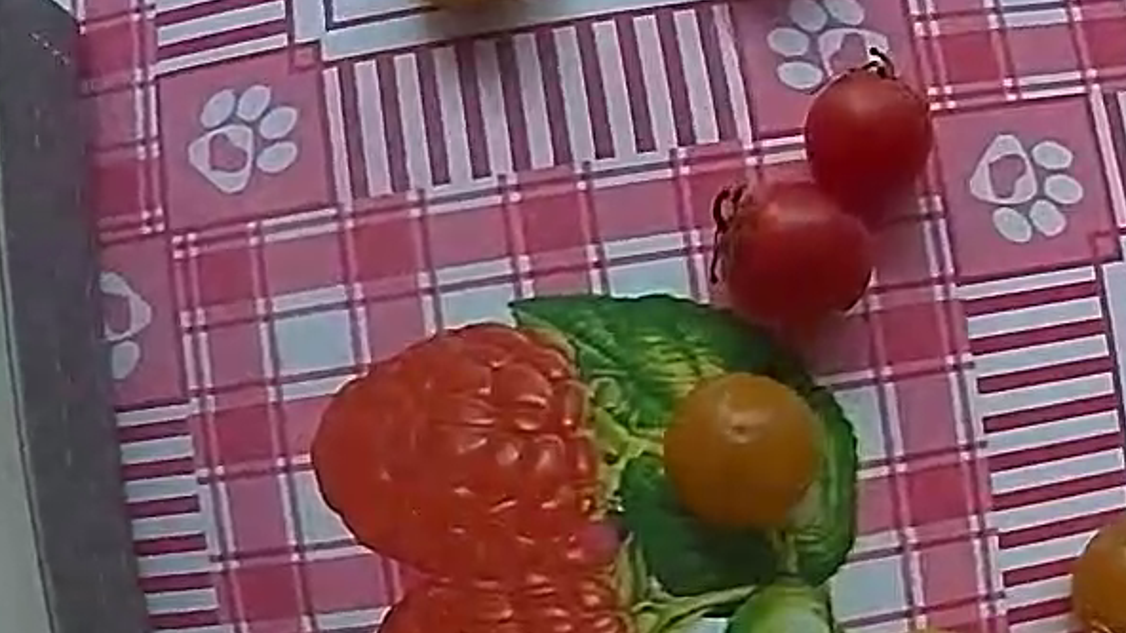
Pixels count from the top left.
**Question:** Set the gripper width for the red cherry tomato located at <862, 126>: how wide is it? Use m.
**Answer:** 0.021

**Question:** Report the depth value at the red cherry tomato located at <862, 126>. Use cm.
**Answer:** 17.0

